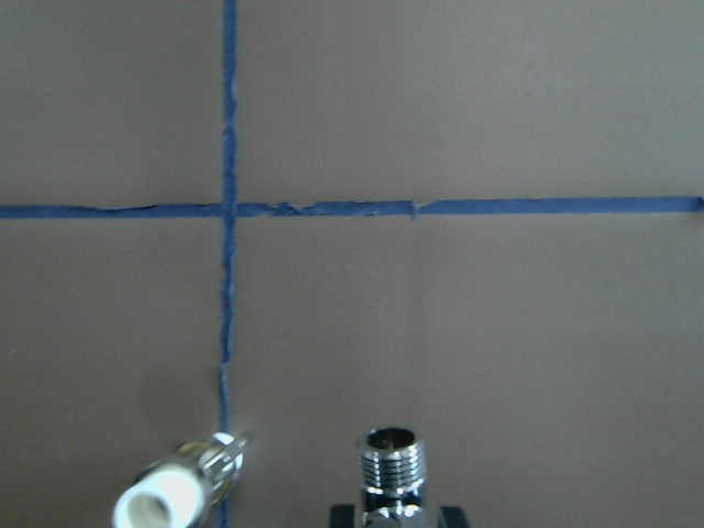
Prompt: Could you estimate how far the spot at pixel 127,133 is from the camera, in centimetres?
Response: about 36.0cm

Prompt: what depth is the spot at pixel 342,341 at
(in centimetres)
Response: about 33.3cm

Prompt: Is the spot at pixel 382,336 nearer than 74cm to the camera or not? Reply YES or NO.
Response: YES

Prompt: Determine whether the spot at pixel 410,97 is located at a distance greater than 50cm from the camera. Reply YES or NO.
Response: NO

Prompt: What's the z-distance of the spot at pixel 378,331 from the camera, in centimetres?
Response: about 33.2cm

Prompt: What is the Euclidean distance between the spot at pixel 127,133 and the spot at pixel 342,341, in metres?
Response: about 0.211m

